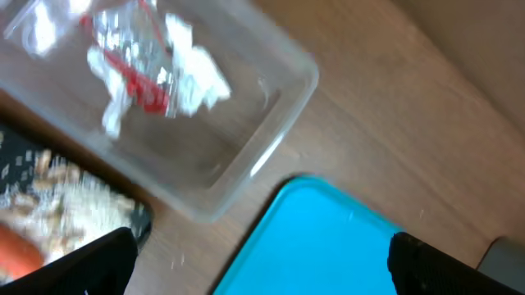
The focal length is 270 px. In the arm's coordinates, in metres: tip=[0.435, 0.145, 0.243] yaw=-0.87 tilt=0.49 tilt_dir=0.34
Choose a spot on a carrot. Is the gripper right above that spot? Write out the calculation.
Carrot: pixel (20, 257)
Going straight down, the gripper lands at: (226, 173)
Offset right in the image ≈ -0.216 m
Offset up in the image ≈ -0.084 m
Image right, in the arm's axes = (cos(yaw), sin(yaw)) = (cos(-0.87), sin(-0.87)) = (0.645, -0.764)
Image up, in the arm's axes = (-sin(yaw), cos(yaw)) = (0.764, 0.645)
Move = offset right × image right + offset up × image up = -0.216 × (0.645, -0.764) + (-0.084) × (0.764, 0.645) = (-0.203, 0.111) m
Goal = tip + move = (0.435, 0.145) + (-0.203, 0.111) = (0.232, 0.256) m
Length of the move = √((-0.203)² + 0.111²) = 0.231 m
Lined up (within 0.02 m)? 0.231 ≥ 0.02, so no
